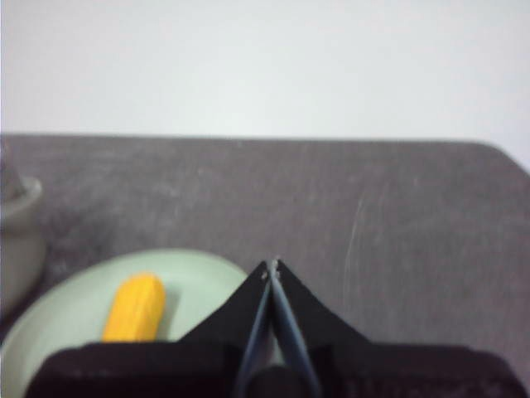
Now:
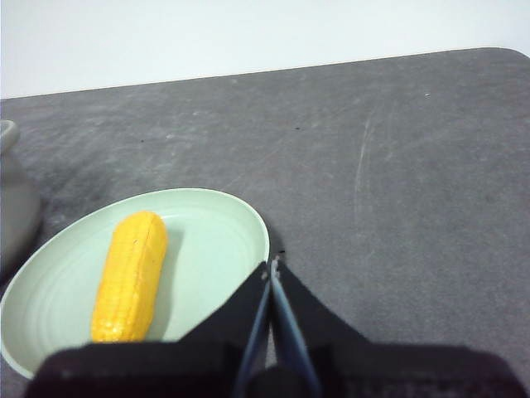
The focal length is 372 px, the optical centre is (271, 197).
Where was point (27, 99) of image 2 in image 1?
[39, 137]
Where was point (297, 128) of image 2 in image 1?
[295, 200]
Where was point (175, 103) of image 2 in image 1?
[182, 159]
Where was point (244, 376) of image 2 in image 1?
on the gripper
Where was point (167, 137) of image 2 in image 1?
[172, 193]
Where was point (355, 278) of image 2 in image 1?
hidden
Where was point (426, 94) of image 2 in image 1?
[415, 181]
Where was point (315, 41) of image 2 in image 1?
[318, 118]
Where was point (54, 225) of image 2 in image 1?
[55, 273]
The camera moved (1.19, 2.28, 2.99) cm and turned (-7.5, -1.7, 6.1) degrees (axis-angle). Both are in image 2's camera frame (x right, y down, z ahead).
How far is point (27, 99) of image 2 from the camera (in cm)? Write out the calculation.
In image 1: (39, 137)
Lens distortion: small
With the camera's turn undone = (39, 137) rotated by (7.5, 1.7, -6.1) degrees = (41, 112)
Disparity in x = 41 - 27 = 14 px
Pixels from centre = 41 - 271 = -230 px
Depth = (focal length × move right - pixels from centre × move ahead) / disparity = (372 × 1.19 - (-230) × 2.99) / 14 = (442.68 - (-687.7)) / 14 = 1130.38 / 14 = 80.7 cm
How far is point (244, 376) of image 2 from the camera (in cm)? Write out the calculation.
In image 1: it moves with the camera, so can't triangulate
Estimated depth ≈ 7.9 cm
